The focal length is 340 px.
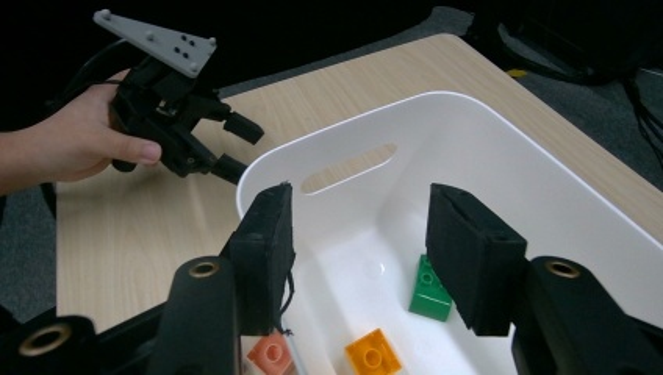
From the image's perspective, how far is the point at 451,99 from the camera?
24.2 cm

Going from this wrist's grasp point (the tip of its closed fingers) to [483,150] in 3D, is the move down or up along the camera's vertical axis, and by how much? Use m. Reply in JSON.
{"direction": "up", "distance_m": 0.033}

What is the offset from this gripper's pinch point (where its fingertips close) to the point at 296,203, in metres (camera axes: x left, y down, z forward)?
(0.035, 0.006, 0.148)

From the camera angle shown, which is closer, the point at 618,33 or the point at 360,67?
the point at 360,67

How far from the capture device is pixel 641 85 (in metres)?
1.429

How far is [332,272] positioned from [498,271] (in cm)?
25.6

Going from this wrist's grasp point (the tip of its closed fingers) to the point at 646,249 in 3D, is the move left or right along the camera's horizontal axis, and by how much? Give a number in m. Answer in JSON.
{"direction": "right", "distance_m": 0.153}

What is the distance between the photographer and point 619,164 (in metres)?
0.391

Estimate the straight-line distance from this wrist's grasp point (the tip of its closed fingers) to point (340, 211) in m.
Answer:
0.183

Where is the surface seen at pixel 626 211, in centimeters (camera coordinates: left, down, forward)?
(-31.0, 2.6, 35.3)

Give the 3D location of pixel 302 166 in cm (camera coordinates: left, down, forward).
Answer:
(1.9, -1.4, 23.1)

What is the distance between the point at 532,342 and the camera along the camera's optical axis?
6.6 centimetres

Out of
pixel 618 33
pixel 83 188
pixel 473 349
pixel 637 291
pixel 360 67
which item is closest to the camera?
pixel 637 291

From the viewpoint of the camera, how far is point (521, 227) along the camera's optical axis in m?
0.244

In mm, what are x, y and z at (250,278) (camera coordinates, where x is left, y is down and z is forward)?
(17, 19, 71)

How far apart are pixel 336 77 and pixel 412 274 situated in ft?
1.007

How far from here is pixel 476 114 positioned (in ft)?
0.783

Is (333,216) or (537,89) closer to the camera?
(333,216)

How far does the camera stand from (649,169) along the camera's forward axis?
117.6cm

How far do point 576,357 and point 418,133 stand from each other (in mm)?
231

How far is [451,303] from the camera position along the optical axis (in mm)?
275

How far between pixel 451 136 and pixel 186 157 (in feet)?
0.714

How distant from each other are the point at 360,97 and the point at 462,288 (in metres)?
0.413

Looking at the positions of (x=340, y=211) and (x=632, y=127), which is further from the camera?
(x=632, y=127)

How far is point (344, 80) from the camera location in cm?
48.7

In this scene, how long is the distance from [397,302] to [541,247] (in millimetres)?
122

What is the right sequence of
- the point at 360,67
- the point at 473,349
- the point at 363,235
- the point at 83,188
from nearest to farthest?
the point at 473,349 < the point at 363,235 < the point at 83,188 < the point at 360,67
